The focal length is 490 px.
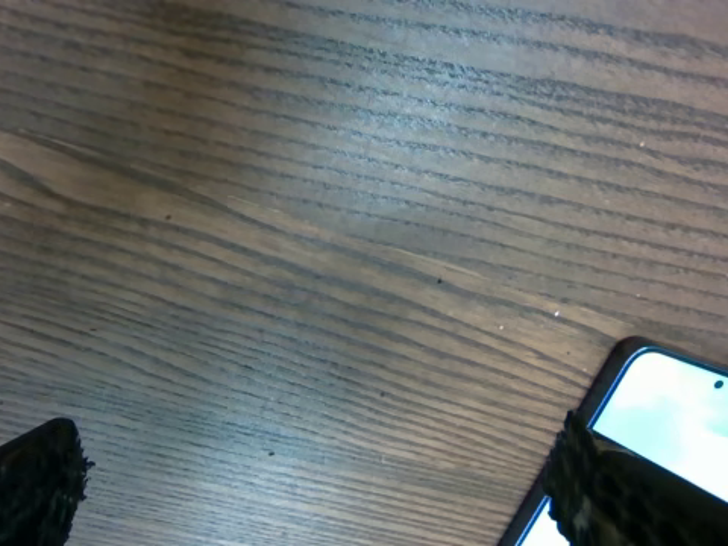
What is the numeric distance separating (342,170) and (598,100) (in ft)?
0.259

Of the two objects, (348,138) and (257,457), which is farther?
(257,457)

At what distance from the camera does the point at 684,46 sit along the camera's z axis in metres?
0.151

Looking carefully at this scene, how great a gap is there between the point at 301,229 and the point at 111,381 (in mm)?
79

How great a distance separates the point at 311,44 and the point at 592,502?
12.3 cm

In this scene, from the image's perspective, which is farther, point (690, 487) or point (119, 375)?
point (119, 375)

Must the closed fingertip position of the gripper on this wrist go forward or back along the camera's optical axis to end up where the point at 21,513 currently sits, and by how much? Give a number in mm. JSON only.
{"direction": "back", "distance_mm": 21}

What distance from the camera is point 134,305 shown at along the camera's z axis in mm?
146

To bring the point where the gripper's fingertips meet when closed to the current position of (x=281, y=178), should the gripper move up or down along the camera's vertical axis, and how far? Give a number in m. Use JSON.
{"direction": "up", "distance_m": 0.061}

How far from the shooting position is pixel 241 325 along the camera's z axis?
6.05 inches

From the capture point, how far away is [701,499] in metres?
0.069

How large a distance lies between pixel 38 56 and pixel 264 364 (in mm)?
108

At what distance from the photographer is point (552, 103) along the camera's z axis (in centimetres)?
14.9

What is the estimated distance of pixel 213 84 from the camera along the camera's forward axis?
0.429 ft

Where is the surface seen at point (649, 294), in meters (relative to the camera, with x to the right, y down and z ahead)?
(0.097, 0.008, 0.176)

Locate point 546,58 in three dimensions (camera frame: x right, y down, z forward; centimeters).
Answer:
(5.2, -6.1, 14.5)

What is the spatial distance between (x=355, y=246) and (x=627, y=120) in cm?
9.0

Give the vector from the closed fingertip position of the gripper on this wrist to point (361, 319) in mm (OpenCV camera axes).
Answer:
(8, -19, 65)

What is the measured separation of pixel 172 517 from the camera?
172 mm

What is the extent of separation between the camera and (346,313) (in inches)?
6.24

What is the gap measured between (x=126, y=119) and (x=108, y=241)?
0.117 ft

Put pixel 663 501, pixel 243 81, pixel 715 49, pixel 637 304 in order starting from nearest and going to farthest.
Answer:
pixel 663 501
pixel 243 81
pixel 715 49
pixel 637 304

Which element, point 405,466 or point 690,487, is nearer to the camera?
point 690,487

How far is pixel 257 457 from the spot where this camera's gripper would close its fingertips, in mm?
86

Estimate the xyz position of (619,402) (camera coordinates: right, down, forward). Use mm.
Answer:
(90, 46, 180)

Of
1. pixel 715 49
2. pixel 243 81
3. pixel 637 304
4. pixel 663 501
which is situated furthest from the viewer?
pixel 637 304

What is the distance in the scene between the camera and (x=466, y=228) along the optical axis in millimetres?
157
